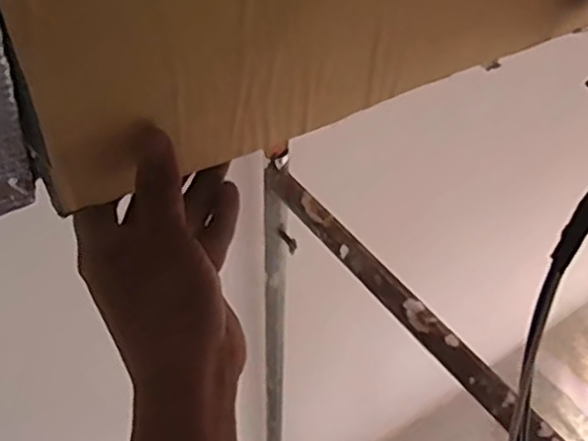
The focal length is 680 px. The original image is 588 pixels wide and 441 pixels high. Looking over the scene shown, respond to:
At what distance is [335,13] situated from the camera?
15.00 inches

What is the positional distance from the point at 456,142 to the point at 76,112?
1.162m

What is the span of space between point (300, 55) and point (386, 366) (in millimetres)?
2091

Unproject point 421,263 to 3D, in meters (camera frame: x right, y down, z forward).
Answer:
(0.286, 0.096, 1.526)

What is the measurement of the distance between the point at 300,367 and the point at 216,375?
2.040 metres

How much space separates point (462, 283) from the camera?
1.501 m

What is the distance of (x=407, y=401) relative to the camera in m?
2.352

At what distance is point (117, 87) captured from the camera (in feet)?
1.081

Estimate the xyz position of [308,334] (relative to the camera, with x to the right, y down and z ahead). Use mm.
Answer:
(51, 392, 2351)

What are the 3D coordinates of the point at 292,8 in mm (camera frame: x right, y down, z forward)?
(-1, -114, 361)

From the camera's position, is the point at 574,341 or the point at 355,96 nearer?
the point at 355,96

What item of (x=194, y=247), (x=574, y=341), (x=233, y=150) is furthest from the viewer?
(x=574, y=341)

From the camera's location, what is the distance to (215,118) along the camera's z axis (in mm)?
372

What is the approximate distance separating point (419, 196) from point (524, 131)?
0.267m

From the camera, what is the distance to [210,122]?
0.371 meters

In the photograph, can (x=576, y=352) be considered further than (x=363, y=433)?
Yes

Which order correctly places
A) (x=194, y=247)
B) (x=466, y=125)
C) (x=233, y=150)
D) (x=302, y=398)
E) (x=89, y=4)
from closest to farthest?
(x=89, y=4)
(x=194, y=247)
(x=233, y=150)
(x=466, y=125)
(x=302, y=398)

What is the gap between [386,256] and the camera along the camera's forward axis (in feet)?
5.093

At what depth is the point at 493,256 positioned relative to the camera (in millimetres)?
1461

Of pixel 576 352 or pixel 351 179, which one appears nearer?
pixel 351 179

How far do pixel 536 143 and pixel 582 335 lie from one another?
1579mm

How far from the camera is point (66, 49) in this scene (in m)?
0.304

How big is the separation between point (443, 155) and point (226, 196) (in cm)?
108.2
